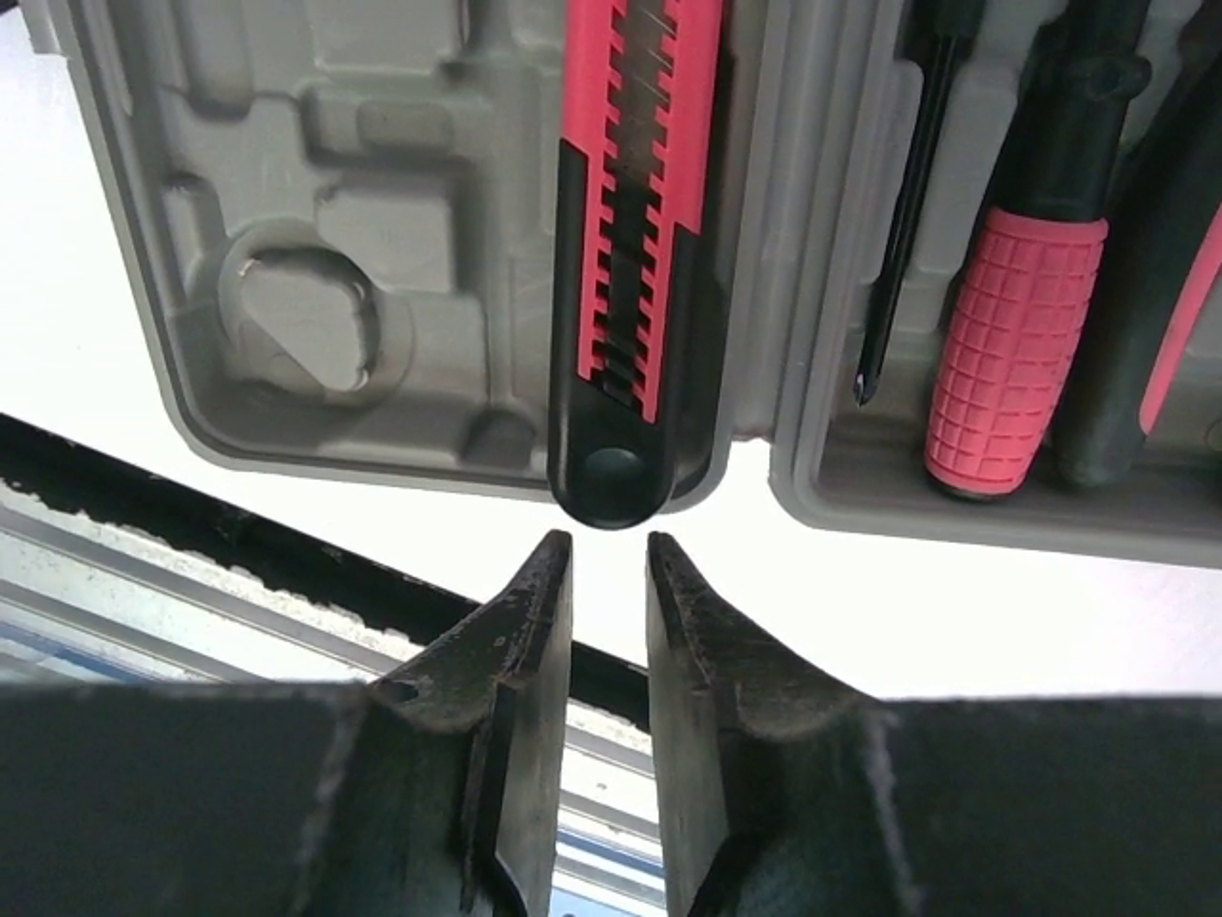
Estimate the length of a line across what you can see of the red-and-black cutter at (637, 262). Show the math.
True span ≈ 2.4 cm
Endpoints: (555, 258), (695, 266)
Span in the image = sqrt((695 - 555)^2 + (266 - 258)^2) = 140 px
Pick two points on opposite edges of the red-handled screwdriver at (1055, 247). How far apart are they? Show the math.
True span ≈ 2.0 cm
Endpoints: (984, 226), (1099, 261)
Span in the image = sqrt((1099 - 984)^2 + (261 - 226)^2) = 120 px
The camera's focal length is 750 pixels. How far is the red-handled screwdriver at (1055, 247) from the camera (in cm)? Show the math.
Depth = focal length * true span / span in the image = 750 * 2.0 / 120 = 12.5 cm
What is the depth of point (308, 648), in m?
0.228
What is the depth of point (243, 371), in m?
0.173
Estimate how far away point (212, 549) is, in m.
0.214
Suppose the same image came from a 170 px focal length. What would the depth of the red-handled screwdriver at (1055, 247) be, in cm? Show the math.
Depth = focal length * true span / span in the image = 170 * 2.0 / 120 = 2.8 cm
